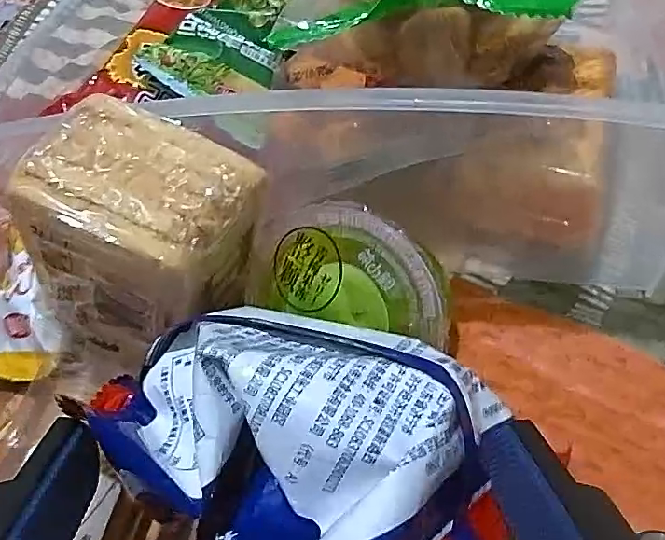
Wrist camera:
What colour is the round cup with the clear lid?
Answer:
The round cup is green.
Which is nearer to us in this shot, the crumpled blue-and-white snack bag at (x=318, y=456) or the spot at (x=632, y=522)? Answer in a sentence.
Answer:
The crumpled blue-and-white snack bag at (x=318, y=456) is nearer the lens.
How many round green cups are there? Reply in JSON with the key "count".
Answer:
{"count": 1}
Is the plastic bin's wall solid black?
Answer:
No, it's see-through.
